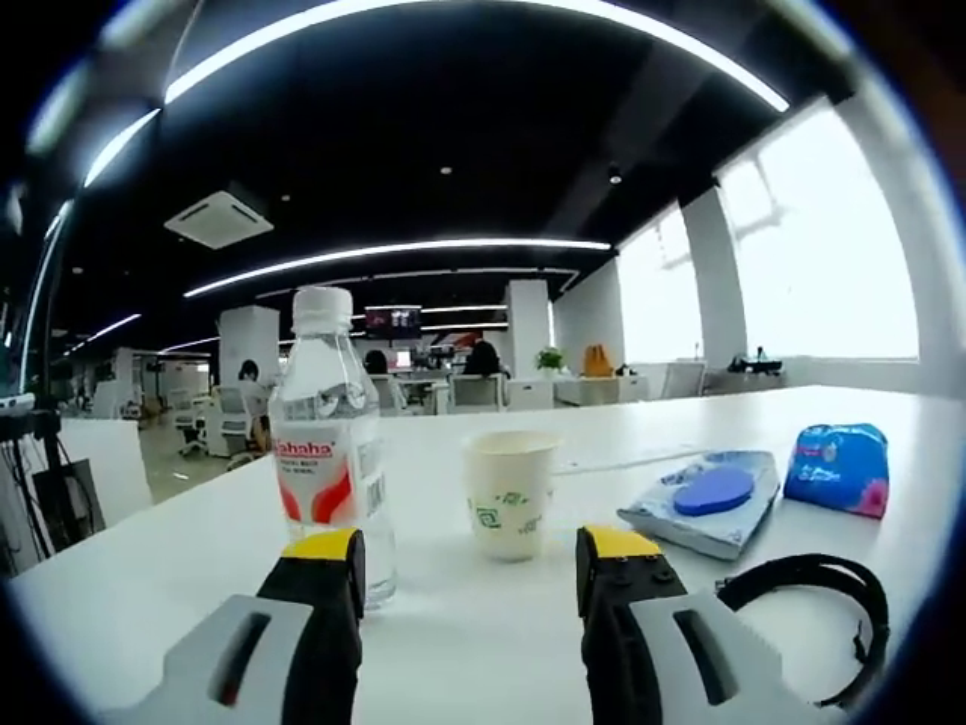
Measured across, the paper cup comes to 5.4 cm.
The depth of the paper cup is 19.2 cm.
